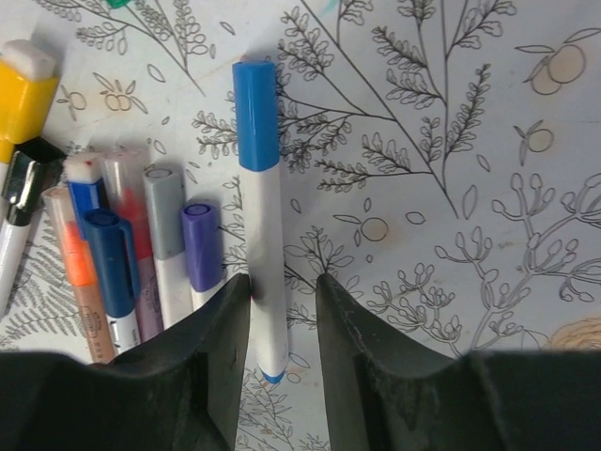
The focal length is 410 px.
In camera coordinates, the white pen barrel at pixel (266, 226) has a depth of 14 cm.
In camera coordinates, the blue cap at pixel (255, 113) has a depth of 12 cm.
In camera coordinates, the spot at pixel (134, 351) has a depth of 7 cm.
